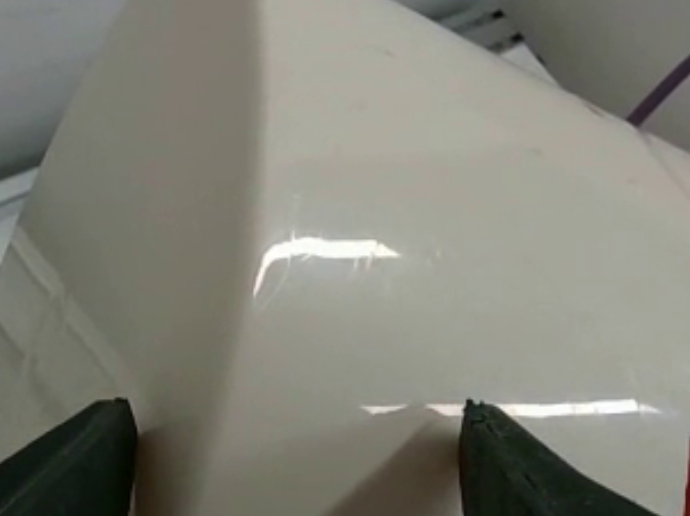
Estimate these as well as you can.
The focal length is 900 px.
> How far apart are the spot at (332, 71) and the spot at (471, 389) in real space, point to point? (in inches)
about 2.7 inches
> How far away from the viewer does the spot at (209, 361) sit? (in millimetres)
about 141 millimetres
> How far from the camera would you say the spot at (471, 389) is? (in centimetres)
about 15.6 centimetres
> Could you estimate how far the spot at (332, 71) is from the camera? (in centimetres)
about 17.8 centimetres
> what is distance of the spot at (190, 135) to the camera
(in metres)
about 0.176 metres
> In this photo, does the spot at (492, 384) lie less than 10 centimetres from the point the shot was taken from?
no
